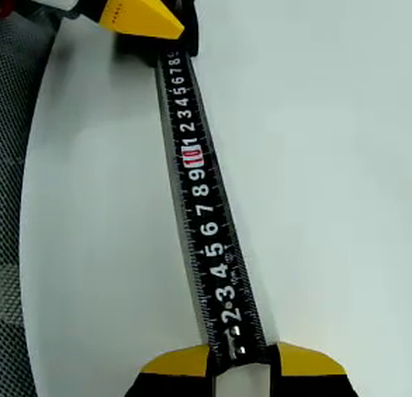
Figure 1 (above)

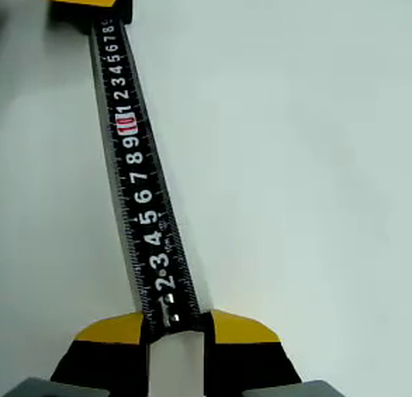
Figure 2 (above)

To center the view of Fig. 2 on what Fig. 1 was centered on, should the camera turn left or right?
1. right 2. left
2. left
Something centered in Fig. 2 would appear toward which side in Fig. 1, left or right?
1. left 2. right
2. right
